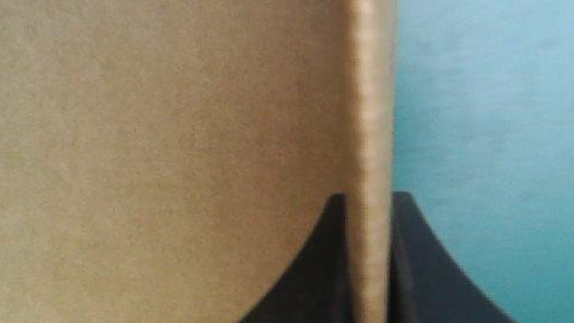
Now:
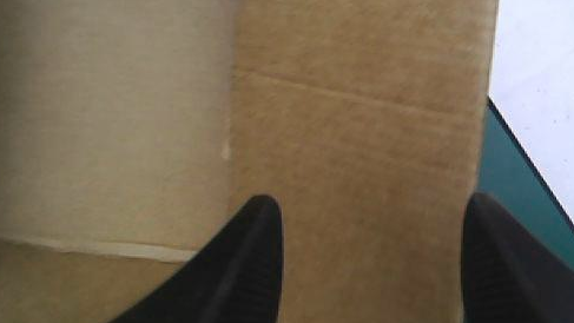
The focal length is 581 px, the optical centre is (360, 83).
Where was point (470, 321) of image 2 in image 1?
on the gripper
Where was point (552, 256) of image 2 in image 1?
on the gripper
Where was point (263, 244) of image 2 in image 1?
on the gripper
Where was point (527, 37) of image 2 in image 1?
out of view
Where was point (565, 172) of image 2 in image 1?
out of view
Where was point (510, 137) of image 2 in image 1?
out of view
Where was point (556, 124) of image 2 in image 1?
out of view
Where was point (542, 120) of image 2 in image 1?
out of view
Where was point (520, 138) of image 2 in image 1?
out of view
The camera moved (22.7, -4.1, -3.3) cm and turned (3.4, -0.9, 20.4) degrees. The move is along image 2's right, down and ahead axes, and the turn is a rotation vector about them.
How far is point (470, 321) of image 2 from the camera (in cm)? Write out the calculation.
Match in image 1: it moves with the camera, so can't triangulate
Estimated depth ≈ 11.2 cm
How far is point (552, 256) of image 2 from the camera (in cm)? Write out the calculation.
Match in image 1: it moves with the camera, so can't triangulate
Estimated depth ≈ 9.3 cm
